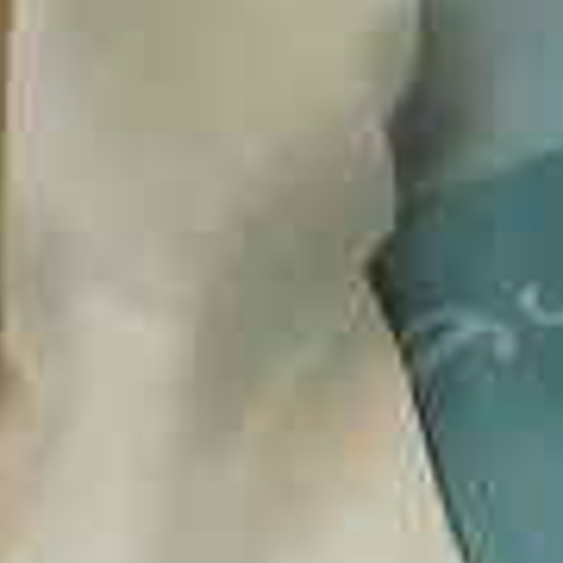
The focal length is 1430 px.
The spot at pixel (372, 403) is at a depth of 22.5 centimetres.
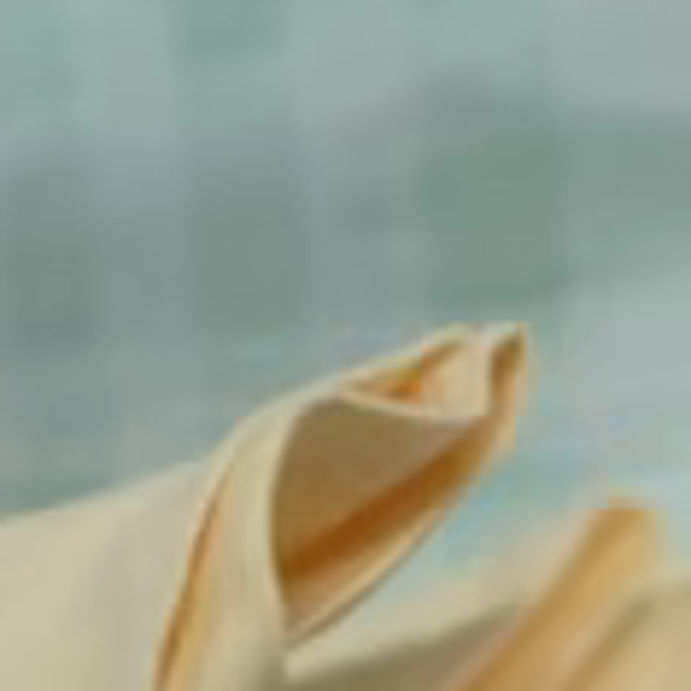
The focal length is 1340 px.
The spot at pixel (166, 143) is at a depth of 43.3 centimetres.
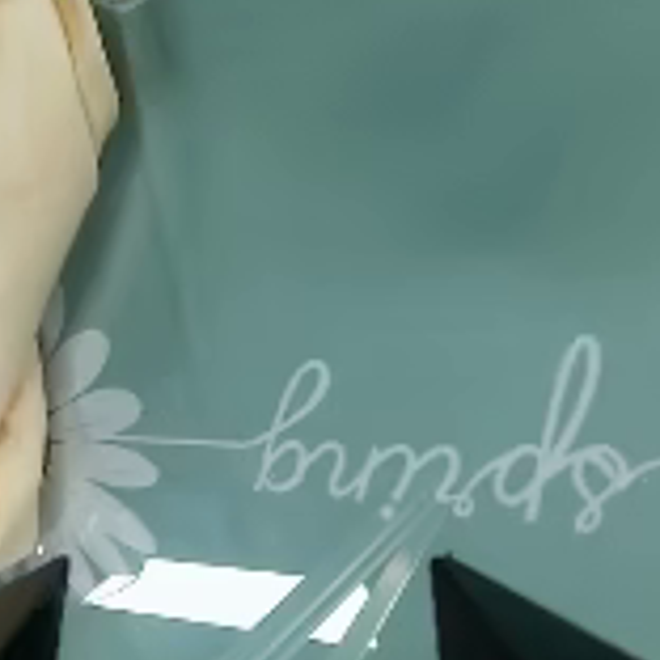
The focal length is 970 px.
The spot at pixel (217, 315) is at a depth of 25.9 centimetres.
